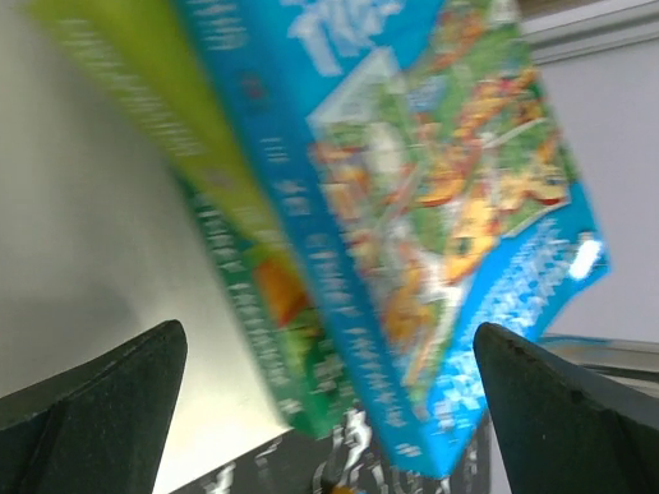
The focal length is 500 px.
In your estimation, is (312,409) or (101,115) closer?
(101,115)

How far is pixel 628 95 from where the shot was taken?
0.480m

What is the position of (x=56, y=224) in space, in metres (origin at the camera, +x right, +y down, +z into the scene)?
(-0.072, -0.006, 0.132)

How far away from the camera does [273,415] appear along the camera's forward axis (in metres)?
0.189

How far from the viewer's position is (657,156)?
1.529 feet

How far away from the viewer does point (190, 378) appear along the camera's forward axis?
0.534 ft

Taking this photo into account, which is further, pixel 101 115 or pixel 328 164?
pixel 101 115

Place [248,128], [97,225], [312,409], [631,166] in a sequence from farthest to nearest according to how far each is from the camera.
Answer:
[631,166], [312,409], [97,225], [248,128]

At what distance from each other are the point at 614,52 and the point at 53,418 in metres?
0.563

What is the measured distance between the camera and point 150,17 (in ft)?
0.362

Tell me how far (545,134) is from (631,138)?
13.94 inches

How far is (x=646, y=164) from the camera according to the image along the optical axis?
18.58 inches

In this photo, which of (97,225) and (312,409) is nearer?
(97,225)

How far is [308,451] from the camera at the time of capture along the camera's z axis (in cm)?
30.9

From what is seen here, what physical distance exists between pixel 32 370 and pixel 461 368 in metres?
0.126

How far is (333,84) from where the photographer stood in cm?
12.0

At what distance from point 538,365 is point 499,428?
0.102 ft

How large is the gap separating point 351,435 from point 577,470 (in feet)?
0.901

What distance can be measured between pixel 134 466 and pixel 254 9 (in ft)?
0.338

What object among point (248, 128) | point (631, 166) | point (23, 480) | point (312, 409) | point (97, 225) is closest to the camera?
point (23, 480)

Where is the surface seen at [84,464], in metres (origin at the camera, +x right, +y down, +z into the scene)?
(-0.044, 0.040, 0.089)

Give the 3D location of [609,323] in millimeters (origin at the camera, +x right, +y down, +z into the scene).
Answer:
(285, 78, 493)

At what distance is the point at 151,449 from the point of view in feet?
0.396
